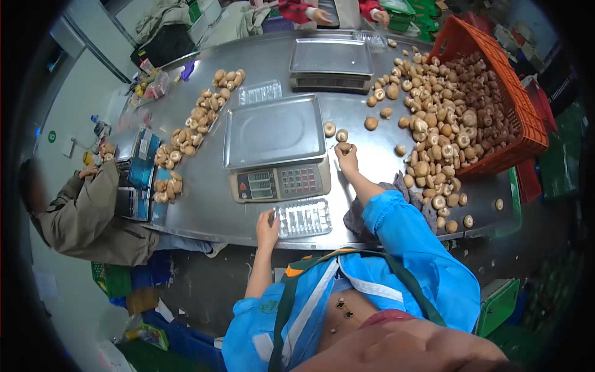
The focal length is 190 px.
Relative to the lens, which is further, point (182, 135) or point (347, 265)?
point (182, 135)

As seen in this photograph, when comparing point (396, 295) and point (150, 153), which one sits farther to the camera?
point (150, 153)

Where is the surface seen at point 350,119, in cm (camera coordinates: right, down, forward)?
(19.0, -24.6, 73.1)

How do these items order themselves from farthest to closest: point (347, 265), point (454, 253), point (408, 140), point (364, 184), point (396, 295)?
point (454, 253)
point (408, 140)
point (364, 184)
point (347, 265)
point (396, 295)

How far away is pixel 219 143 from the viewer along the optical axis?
753 millimetres

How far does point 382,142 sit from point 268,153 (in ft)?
1.402

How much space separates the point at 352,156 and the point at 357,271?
39.8 centimetres

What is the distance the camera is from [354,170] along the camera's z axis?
1.760ft

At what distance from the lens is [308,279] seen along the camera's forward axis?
286 mm

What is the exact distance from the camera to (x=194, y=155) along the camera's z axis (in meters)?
0.729

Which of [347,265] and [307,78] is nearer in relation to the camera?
[347,265]

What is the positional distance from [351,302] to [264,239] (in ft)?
1.082

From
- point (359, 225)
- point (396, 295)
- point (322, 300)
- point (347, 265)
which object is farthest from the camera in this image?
point (359, 225)

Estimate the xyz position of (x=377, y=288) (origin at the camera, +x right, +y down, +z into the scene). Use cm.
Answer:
(9.3, 13.6, 20.0)

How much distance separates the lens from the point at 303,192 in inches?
24.41

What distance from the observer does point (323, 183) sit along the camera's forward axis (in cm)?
61.1

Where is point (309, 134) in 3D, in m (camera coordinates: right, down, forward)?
(0.018, -0.146, 0.594)

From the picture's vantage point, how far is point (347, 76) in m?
0.672

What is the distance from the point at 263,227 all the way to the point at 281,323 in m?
0.335

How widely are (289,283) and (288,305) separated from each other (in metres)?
0.062

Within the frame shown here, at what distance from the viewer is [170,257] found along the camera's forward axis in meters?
1.484

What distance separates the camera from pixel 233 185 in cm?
63.4

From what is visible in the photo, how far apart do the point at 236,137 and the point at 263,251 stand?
1.278 feet
